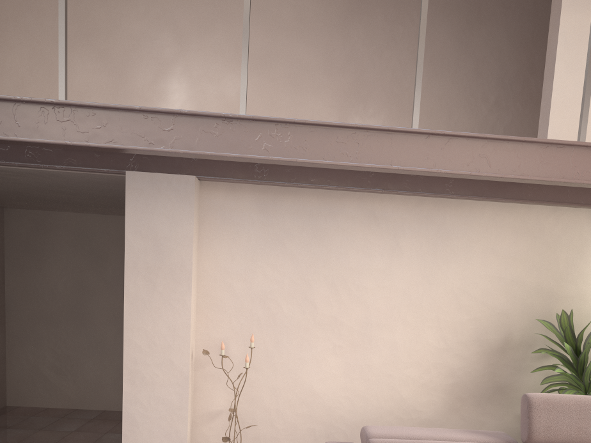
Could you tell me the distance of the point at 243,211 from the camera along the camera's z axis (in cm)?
376

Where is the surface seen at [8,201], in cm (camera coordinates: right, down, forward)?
(-259, -15, 560)

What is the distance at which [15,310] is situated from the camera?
6062mm

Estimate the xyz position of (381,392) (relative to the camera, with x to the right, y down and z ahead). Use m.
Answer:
(0.56, 1.09, 3.64)

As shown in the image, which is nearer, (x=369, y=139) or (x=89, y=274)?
(x=369, y=139)

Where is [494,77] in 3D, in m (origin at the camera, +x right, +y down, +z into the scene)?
(1.84, -1.29, 5.75)

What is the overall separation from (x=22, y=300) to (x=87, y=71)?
231 cm

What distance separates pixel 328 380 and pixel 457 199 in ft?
4.64

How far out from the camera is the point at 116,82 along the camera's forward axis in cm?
571

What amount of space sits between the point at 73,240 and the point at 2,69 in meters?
1.57

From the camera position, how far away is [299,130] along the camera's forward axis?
122 inches

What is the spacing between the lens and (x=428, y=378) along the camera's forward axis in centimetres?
366

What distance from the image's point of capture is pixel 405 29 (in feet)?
19.0

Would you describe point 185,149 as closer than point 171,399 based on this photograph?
Yes

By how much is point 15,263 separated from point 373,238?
13.5 feet

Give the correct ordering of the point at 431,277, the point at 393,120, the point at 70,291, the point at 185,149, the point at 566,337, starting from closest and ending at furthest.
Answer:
the point at 185,149
the point at 566,337
the point at 431,277
the point at 393,120
the point at 70,291

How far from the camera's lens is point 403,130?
307 cm

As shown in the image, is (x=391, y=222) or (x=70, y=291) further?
(x=70, y=291)

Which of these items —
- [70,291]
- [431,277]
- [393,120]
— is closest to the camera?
[431,277]

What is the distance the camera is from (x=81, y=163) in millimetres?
3770

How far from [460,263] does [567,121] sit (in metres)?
1.15

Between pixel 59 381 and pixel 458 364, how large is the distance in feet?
14.1

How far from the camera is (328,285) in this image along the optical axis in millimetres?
3717
